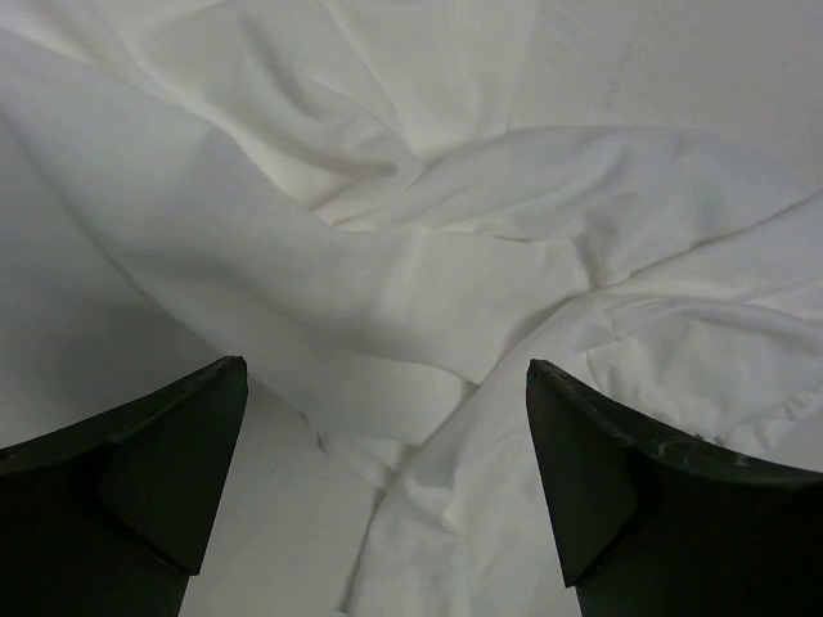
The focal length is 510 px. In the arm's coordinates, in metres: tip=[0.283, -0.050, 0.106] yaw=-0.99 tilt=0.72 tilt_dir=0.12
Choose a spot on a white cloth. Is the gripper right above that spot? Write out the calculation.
White cloth: pixel (338, 230)
Where the gripper would land: (335, 319)
Gap right in the picture ≈ 0.002 m
Gap up in the picture ≈ 0.036 m
Picture right, in the arm's axes = (cos(yaw), sin(yaw)) = (cos(-0.99), sin(-0.99)) = (0.549, -0.836)
Picture up, in the arm's axes = (-sin(yaw), cos(yaw)) = (0.836, 0.549)
Move = gap right · picture right + gap up · picture up = 0.002 · (0.549, -0.836) + 0.036 · (0.836, 0.549) = (0.031, 0.018) m
Target = tip + move = (0.283, -0.050) + (0.031, 0.018) = (0.314, -0.032) m
Distance to move = √(0.031² + 0.018²) = 0.036 m
Lined up (within 0.02 m)? 0.036 ≥ 0.02, so no
